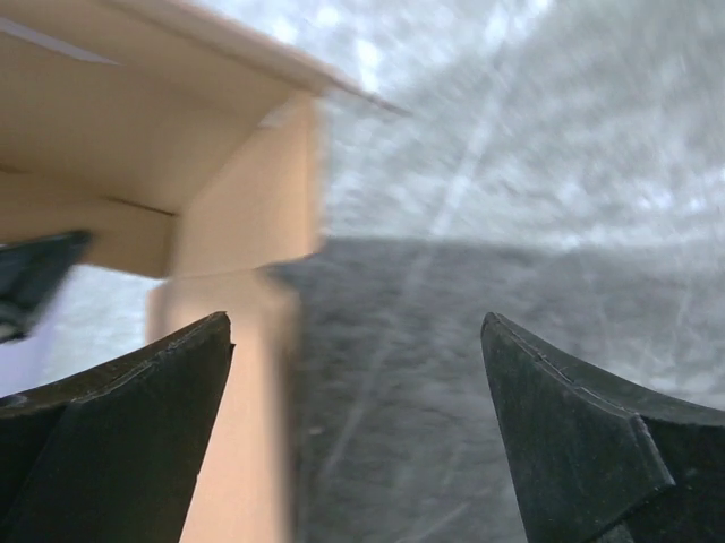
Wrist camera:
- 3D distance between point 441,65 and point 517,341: 27 centimeters
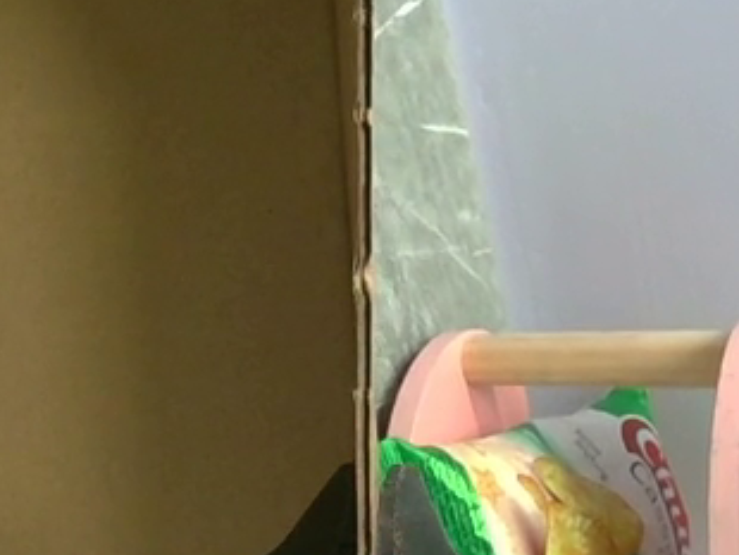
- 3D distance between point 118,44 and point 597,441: 43 centimeters
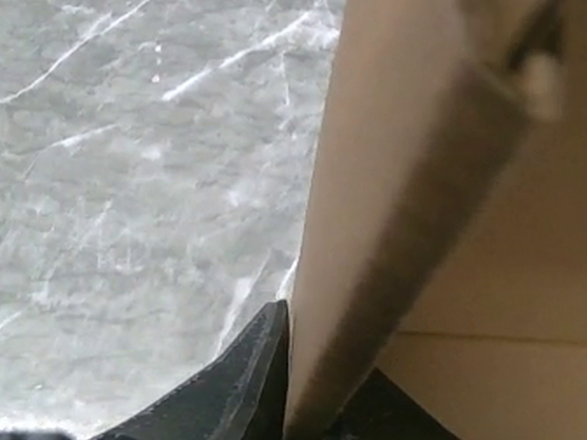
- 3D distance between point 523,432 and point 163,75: 20 centimeters
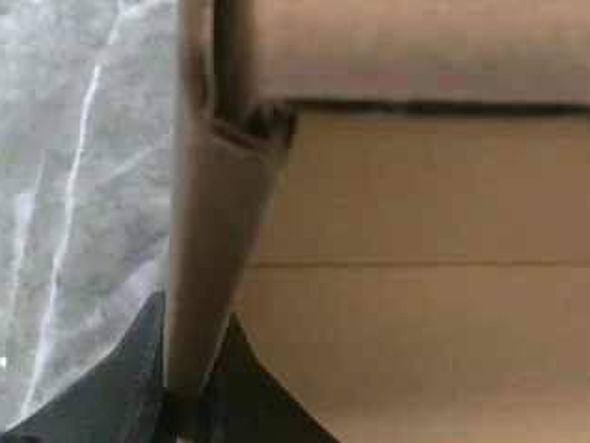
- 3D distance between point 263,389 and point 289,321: 12 centimeters
